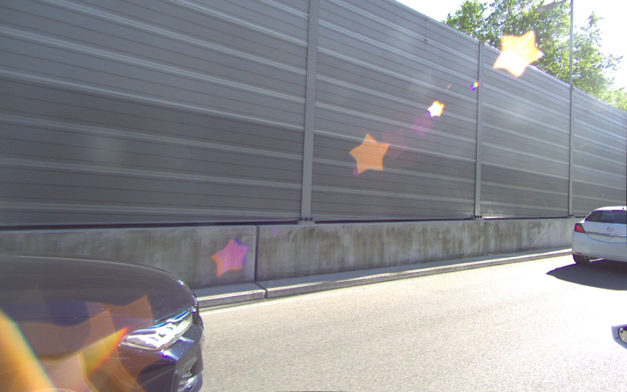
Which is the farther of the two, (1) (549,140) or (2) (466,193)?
(1) (549,140)

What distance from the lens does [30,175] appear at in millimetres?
3931

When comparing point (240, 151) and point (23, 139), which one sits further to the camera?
point (240, 151)

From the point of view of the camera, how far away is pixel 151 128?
4.56 meters

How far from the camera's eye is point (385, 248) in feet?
21.5

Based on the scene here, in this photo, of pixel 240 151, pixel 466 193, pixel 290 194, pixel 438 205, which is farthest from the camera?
pixel 466 193

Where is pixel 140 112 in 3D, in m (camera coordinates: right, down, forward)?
(-2.44, -1.14, 4.47)

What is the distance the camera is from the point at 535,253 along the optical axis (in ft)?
28.1

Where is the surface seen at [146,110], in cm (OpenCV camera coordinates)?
(-239, -119, 453)

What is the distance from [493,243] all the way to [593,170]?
6982 mm

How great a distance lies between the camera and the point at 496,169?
345 inches

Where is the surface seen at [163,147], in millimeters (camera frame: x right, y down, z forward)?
(-2205, -704, 4657)

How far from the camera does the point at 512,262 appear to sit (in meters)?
7.69

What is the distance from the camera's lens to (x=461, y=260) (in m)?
7.14

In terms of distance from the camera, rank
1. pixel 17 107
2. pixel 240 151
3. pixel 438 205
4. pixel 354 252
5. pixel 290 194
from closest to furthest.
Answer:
1. pixel 17 107
2. pixel 240 151
3. pixel 290 194
4. pixel 354 252
5. pixel 438 205

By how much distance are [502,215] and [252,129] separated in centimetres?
751

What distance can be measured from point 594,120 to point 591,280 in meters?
8.81

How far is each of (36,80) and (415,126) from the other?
654cm

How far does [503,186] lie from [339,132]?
18.6 feet

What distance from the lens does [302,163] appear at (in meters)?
5.74

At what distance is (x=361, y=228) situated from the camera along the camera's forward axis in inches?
247

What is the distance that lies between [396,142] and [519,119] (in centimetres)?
510

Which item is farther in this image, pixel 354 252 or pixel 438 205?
pixel 438 205
